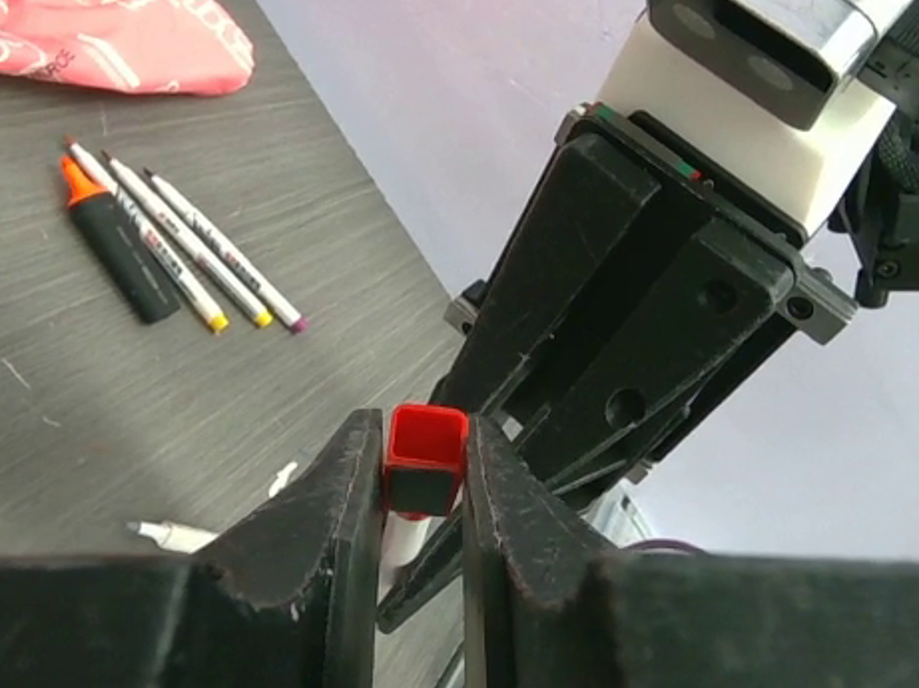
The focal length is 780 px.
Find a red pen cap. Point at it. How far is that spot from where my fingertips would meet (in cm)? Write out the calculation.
Where the fingertips would meet: pixel (416, 433), depth ≈ 14.9 cm
Red pen cap: pixel (423, 465), depth ≈ 12.8 cm
Forward = object depth - fingertip depth = 12.8 - 14.9 = -2.1 cm
Right of the fingertips ≈ 0.2 cm
Down from the fingertips ≈ 0.3 cm
Straight-line distance = sqrt(forward^2 + right^2 + down^2) = sqrt((-2.1)^2 + 0.2^2 + 0.3^2) = 2.1 cm
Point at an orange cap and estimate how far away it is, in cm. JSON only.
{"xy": [82, 186], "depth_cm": 41.0}
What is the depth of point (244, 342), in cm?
46.5
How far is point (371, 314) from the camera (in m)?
0.57
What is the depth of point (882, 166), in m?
0.22
